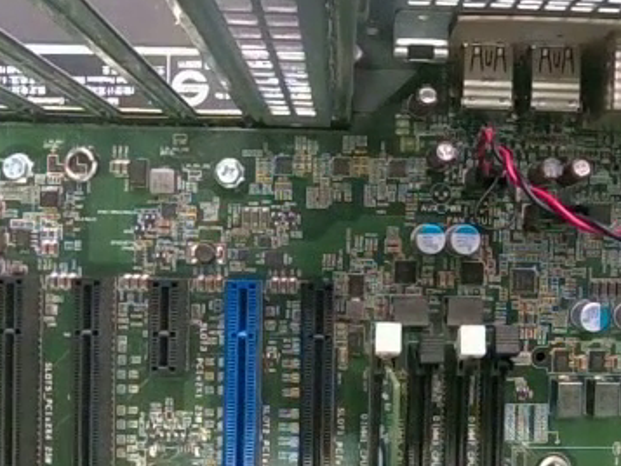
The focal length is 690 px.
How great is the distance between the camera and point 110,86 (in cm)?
16.2

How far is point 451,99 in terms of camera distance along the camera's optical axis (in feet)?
0.63

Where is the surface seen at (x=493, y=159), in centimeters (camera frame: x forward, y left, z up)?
(17.1, -4.6, 1.9)

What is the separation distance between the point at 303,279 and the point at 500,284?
56 mm

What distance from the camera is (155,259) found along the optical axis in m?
0.20

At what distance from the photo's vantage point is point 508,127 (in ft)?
0.63

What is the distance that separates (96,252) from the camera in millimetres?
198

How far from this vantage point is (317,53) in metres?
0.12

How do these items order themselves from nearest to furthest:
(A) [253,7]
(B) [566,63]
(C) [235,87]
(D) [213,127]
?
1. (A) [253,7]
2. (C) [235,87]
3. (B) [566,63]
4. (D) [213,127]

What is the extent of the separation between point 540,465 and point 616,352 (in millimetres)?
39

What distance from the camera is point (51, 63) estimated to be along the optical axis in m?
0.15

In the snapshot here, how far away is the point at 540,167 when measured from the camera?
0.18 metres

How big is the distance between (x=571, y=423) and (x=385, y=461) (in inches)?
2.16

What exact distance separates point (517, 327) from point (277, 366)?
6.8 centimetres

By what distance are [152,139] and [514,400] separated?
127mm

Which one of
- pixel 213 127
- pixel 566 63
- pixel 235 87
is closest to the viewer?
pixel 235 87

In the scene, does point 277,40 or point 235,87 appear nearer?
point 277,40

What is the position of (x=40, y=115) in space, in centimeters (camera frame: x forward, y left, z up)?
(19.6, 7.4, 3.2)

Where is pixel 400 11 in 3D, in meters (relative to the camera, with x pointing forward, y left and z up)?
(0.160, -0.021, 0.051)

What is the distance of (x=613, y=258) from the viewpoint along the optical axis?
0.19 m

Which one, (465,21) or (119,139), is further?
(119,139)

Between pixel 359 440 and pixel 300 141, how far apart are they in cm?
8.7

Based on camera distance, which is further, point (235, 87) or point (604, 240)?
point (604, 240)
